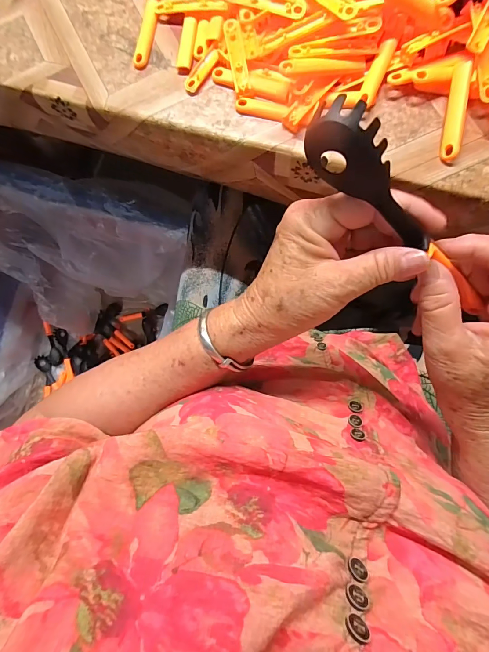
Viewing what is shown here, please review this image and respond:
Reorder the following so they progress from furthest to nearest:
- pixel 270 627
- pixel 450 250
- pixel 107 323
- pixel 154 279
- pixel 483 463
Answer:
pixel 107 323, pixel 154 279, pixel 483 463, pixel 450 250, pixel 270 627

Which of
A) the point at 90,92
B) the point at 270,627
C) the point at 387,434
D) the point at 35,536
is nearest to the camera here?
the point at 270,627

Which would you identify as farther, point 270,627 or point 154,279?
point 154,279

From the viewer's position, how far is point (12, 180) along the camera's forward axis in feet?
2.19

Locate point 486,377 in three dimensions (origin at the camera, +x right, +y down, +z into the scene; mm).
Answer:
(147, 31, 204)

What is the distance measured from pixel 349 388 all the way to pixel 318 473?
0.12 m

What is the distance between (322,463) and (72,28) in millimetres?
467

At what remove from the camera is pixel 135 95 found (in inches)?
12.91

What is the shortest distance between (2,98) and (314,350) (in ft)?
1.45

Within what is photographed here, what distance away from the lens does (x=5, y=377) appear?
955mm

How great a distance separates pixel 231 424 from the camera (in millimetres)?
217

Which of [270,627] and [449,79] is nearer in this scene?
[270,627]

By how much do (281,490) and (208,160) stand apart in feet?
1.02

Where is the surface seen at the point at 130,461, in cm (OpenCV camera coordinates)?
(-6.1, 7.3, 18.2)

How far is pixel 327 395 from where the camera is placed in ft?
0.93

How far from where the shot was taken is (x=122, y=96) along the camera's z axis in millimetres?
329

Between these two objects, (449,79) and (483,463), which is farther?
(449,79)

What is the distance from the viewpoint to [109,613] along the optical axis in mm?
134

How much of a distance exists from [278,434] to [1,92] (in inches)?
17.69

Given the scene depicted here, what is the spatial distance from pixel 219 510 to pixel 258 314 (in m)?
0.11

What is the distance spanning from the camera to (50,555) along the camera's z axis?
0.507 feet

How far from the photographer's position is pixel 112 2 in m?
0.34

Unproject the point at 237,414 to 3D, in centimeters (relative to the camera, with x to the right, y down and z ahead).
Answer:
(-0.4, 6.0, 22.5)
